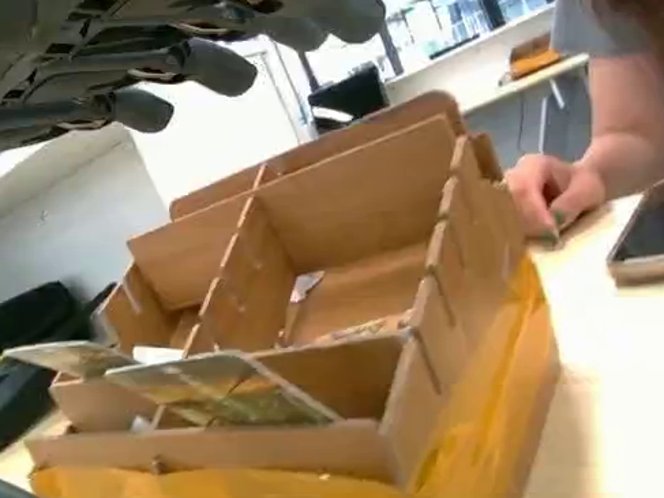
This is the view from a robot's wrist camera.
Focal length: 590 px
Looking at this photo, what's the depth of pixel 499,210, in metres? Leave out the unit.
0.251
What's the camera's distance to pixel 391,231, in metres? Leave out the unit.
0.268
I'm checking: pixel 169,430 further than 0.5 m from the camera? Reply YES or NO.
NO.
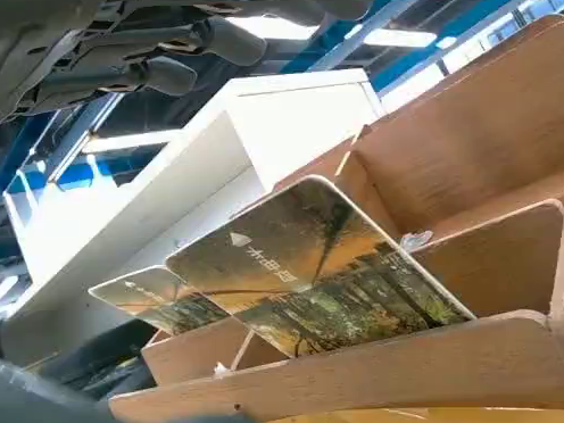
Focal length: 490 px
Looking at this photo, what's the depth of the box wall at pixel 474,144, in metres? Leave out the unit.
0.200
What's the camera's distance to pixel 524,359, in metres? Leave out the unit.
0.085
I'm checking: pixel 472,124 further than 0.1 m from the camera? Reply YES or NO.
YES.
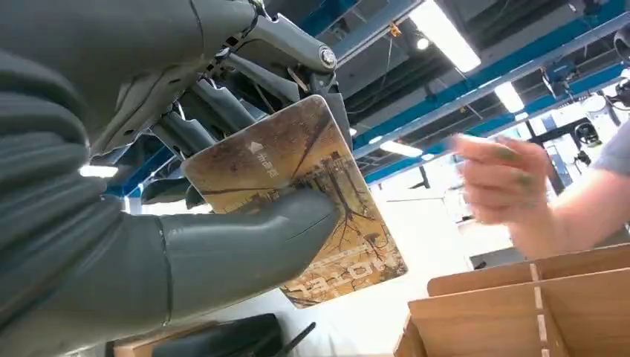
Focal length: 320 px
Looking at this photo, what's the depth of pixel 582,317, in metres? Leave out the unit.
0.206
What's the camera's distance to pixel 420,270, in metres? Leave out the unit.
0.386
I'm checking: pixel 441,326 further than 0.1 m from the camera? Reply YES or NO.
YES.
